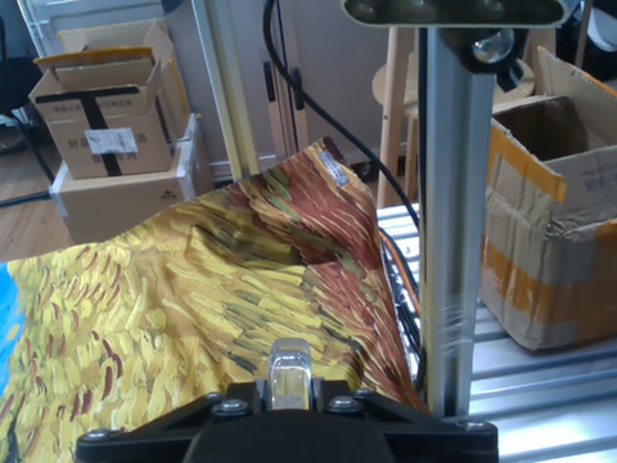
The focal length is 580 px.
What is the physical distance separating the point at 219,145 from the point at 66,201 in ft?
2.125

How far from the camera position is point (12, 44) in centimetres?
227.4

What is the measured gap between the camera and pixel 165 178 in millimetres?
1701

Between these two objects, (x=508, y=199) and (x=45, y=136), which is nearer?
(x=508, y=199)

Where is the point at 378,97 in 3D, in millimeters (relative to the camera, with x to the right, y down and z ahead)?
(183, -350, 1515)

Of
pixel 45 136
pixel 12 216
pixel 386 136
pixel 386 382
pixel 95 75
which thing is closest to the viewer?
pixel 386 382

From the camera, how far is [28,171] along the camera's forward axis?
2583 millimetres

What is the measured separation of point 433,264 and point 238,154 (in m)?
0.318

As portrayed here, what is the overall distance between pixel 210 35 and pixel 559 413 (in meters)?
0.437

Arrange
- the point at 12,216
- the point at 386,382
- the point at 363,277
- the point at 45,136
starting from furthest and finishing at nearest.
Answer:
the point at 45,136 → the point at 12,216 → the point at 363,277 → the point at 386,382

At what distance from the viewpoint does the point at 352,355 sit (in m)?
0.536

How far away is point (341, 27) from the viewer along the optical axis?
6.275ft

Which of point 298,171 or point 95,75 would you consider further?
point 95,75

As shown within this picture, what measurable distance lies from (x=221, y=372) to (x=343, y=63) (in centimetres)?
163.4

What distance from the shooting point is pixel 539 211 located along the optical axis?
0.439 meters

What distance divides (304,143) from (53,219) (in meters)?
1.032

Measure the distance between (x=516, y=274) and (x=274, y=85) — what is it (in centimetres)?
160.4

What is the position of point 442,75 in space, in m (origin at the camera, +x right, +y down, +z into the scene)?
(0.063, -0.073, 0.272)

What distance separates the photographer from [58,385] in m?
0.551

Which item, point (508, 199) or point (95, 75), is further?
point (95, 75)

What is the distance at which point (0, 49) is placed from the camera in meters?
2.255

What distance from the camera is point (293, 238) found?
0.647 meters

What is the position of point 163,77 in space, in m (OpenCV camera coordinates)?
(-0.449, -0.477, 1.797)
